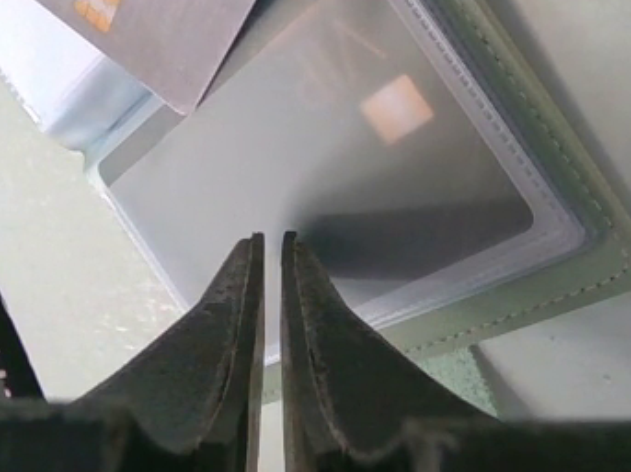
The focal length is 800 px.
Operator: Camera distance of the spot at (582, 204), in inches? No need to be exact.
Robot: About 5 in.
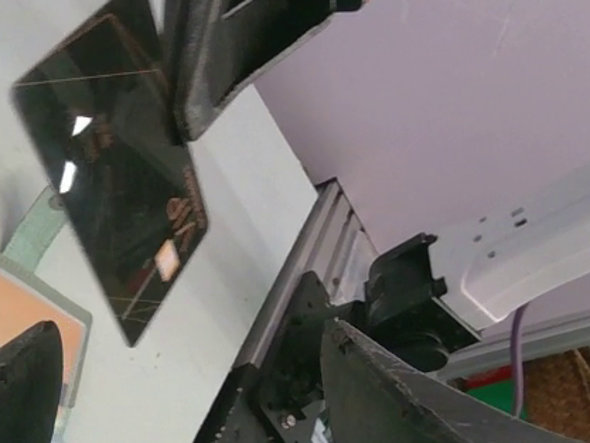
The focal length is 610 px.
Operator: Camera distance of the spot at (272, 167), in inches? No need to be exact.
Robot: About 26 in.
